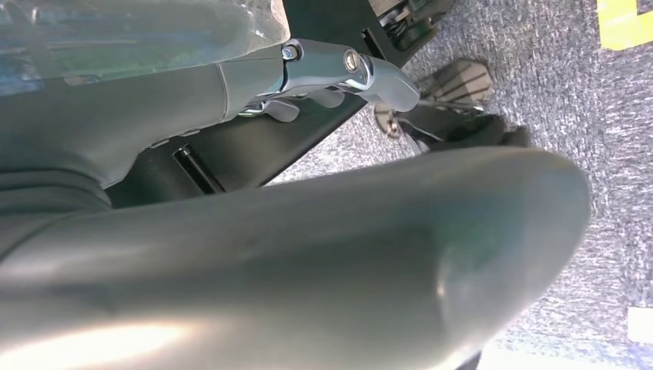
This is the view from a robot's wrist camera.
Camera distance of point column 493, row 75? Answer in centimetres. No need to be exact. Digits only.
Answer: 51
